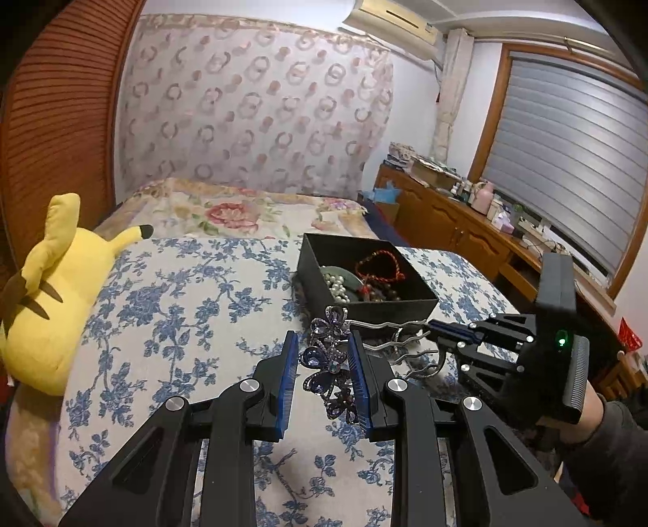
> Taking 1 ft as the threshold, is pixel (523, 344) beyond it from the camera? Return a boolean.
false
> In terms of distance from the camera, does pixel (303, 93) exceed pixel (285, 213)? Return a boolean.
true
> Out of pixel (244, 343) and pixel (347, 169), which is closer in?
pixel (244, 343)
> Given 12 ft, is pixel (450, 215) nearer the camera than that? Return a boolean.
true
